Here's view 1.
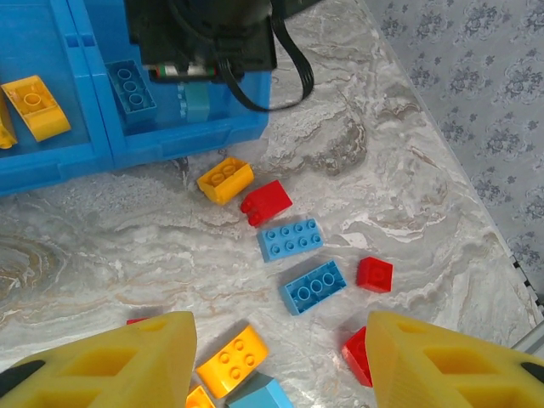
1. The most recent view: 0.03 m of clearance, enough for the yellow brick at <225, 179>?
no
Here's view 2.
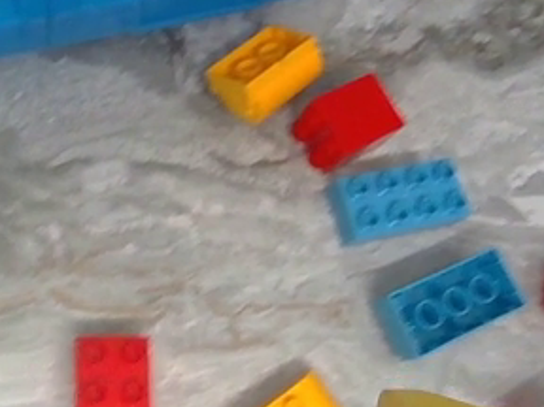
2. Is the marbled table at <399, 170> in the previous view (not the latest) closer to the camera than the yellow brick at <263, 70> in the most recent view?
no
